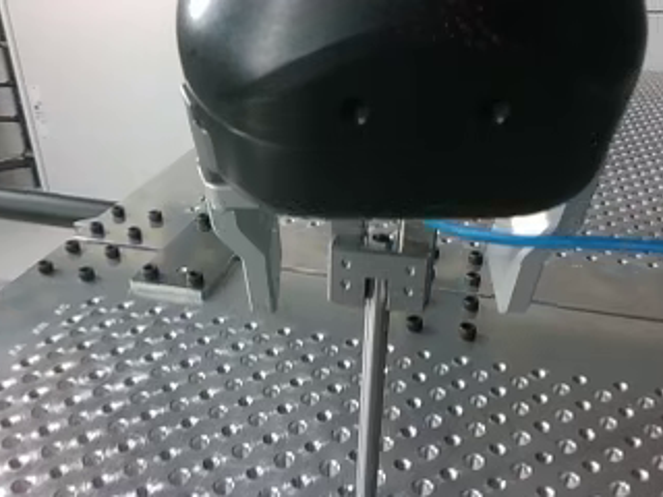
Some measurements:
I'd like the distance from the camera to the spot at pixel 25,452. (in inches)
It's roughly 10.9in from the lens.
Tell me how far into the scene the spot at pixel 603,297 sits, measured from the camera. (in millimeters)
About 392mm.
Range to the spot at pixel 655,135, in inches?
Around 26.8in.
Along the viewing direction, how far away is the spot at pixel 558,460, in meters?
The depth is 0.273m.
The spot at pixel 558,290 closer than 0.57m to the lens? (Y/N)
Y
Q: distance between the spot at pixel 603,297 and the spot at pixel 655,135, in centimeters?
My estimate is 37.3cm.
